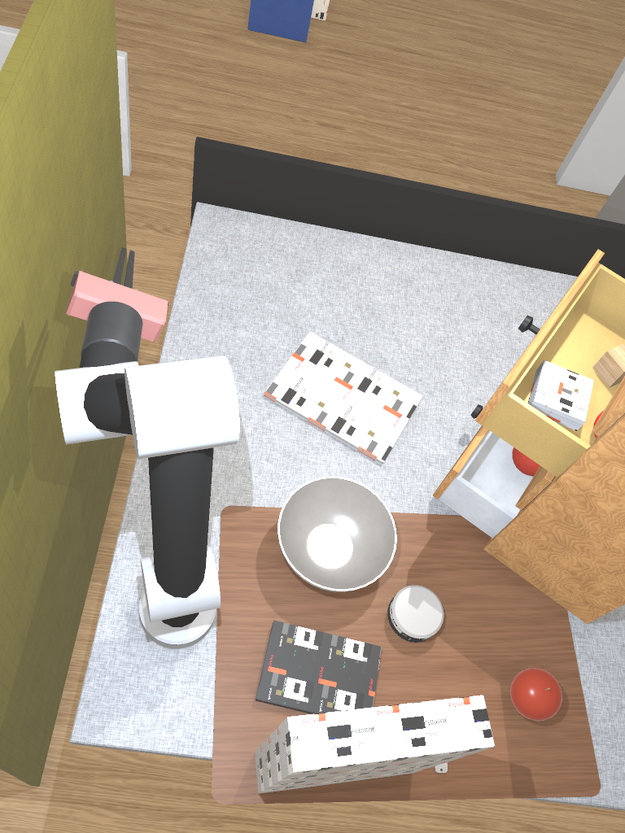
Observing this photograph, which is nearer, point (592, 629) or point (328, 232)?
point (592, 629)

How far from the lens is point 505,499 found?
1.36 meters

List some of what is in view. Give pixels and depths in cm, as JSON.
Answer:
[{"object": "book", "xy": [317, 671], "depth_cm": 116.0}, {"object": "bowl", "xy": [337, 534], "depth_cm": 128.6}]

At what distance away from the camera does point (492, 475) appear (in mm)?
1381

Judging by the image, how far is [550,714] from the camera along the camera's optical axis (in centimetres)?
115.0

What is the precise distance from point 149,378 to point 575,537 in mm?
730

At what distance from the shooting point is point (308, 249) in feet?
5.22

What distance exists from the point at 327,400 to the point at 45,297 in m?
0.52

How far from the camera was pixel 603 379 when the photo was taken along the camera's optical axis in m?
1.21

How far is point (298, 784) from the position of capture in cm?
100.5

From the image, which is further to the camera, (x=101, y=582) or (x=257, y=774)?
(x=101, y=582)

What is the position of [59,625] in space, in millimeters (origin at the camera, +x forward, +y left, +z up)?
(1741, 572, -474)

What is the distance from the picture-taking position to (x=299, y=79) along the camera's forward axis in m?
3.28

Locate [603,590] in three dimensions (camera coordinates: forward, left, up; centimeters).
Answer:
(119.5, -45.2, -27.1)

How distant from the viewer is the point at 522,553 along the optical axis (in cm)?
126.0

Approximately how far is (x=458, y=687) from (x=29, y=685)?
0.85 metres

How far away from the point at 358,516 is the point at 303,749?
1.704 feet

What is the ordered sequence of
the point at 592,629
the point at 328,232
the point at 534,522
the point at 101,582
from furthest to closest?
1. the point at 101,582
2. the point at 328,232
3. the point at 592,629
4. the point at 534,522
